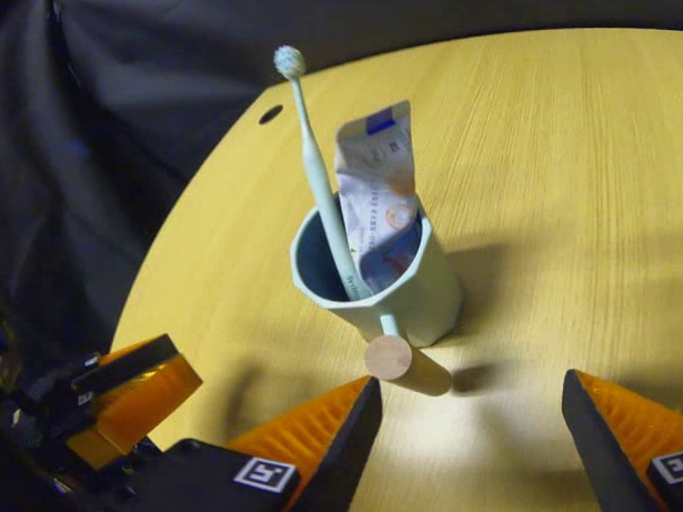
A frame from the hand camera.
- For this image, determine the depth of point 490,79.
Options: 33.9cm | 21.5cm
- 33.9cm
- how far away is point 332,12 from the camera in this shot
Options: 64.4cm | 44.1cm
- 44.1cm
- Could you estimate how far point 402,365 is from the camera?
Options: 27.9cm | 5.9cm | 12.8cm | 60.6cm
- 12.8cm
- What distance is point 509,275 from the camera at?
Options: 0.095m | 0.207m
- 0.207m
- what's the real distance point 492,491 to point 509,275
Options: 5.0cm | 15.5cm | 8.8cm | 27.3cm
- 15.5cm
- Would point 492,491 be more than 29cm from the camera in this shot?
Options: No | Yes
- No
